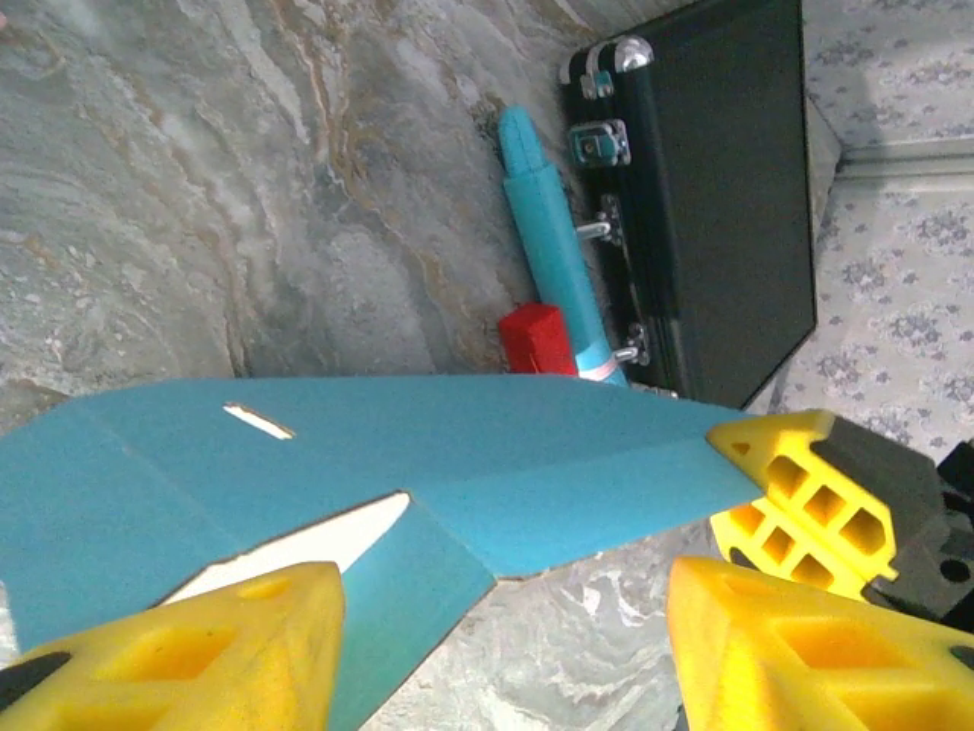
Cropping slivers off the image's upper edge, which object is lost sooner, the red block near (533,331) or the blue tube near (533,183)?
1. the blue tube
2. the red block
1. the blue tube
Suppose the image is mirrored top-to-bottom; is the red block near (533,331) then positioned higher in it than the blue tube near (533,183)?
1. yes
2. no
1. yes
